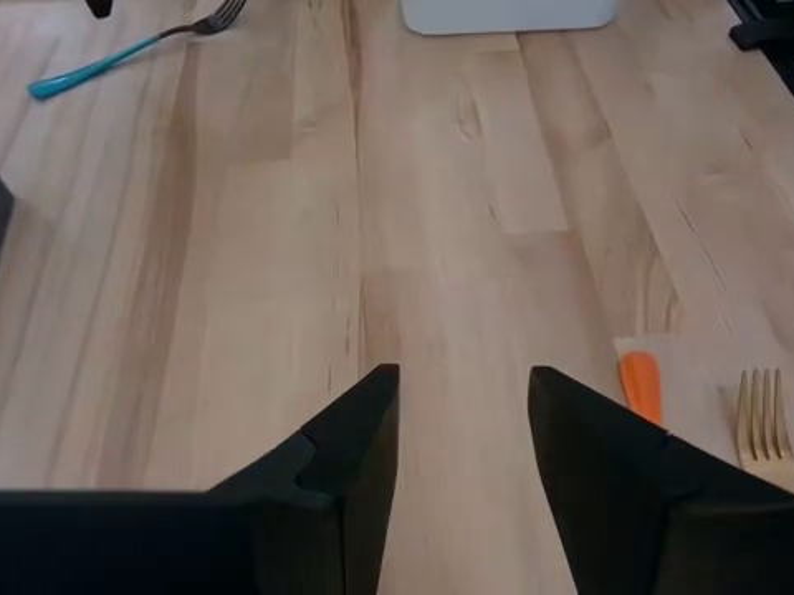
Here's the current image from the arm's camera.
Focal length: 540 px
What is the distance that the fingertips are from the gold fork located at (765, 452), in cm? 23.4
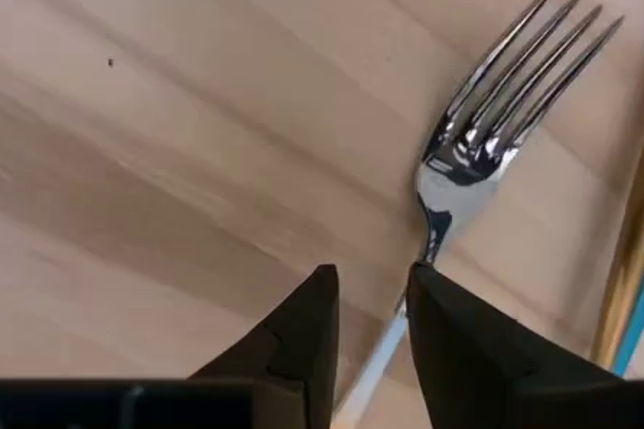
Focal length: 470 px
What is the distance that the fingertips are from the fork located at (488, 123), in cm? 4.7
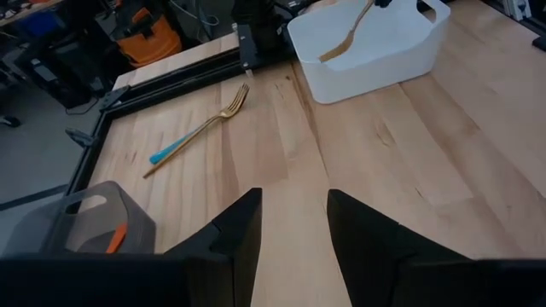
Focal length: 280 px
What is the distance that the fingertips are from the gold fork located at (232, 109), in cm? 38.0
